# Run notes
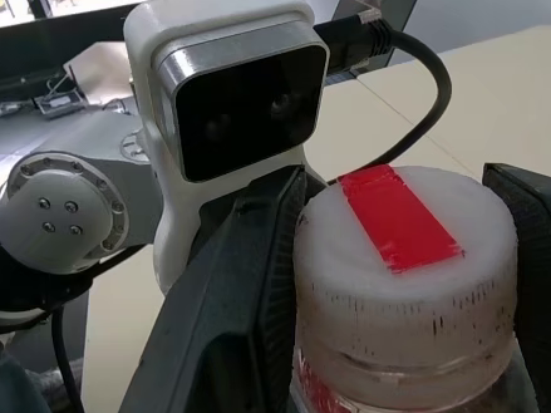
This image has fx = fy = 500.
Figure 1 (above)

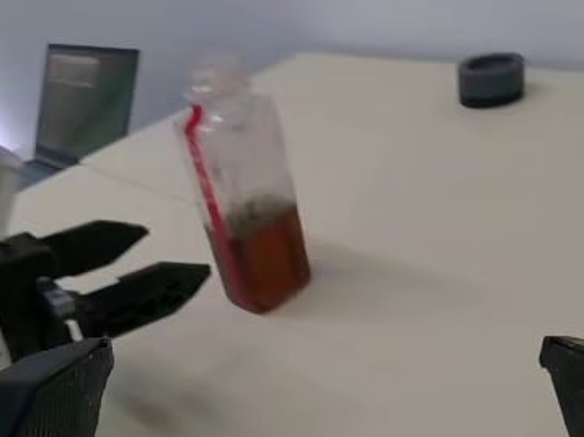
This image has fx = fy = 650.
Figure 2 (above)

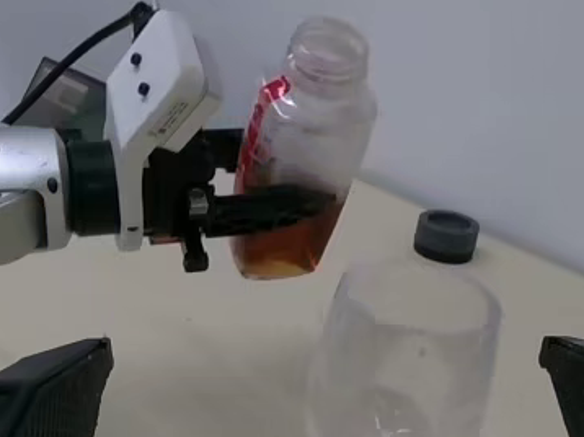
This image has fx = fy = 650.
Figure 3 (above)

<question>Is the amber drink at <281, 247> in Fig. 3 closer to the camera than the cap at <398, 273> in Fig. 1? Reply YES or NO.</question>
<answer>NO</answer>
